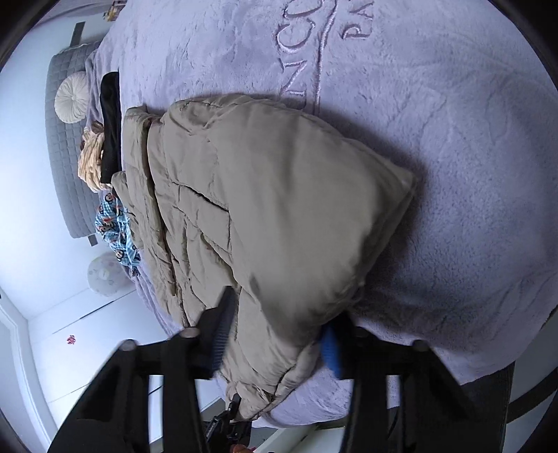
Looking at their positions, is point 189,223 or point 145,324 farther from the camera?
point 145,324

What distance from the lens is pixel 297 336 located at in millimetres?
92

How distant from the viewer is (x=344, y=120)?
73 millimetres

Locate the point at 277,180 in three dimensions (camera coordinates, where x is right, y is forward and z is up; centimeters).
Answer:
(0.0, 7.4, 2.0)

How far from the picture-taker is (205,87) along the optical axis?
0.492 feet

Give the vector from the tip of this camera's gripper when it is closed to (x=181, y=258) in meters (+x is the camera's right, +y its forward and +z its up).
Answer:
(-0.128, 0.138, 0.011)

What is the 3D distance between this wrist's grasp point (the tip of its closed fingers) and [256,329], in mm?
38

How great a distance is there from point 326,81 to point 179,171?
0.17 meters

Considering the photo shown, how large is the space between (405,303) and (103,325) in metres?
2.42

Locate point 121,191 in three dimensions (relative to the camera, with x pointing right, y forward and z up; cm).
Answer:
(-36.3, 40.0, 11.1)

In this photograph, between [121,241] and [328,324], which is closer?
[328,324]

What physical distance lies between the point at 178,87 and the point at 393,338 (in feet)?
0.96

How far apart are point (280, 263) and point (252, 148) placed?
4.6cm

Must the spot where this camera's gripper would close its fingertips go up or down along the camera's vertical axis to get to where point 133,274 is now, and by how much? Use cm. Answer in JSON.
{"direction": "down", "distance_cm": 15.6}

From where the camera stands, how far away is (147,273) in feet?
2.67

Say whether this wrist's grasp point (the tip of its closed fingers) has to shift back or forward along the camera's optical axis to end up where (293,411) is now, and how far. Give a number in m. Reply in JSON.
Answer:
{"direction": "forward", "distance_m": 0.084}

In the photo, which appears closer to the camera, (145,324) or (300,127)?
(300,127)

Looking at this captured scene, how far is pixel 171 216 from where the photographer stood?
0.27m

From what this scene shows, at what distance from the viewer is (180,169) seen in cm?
18.9

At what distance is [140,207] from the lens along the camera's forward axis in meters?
0.33

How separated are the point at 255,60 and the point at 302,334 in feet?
0.53

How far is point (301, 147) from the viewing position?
69mm

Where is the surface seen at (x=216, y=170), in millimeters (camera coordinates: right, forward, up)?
(-41, 137, 47)

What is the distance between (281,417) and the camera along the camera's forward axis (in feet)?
0.83

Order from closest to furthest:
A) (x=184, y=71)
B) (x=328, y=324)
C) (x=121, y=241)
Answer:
(x=328, y=324) < (x=184, y=71) < (x=121, y=241)

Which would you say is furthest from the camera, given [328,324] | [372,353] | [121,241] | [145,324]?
[145,324]

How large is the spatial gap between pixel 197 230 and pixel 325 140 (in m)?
0.16
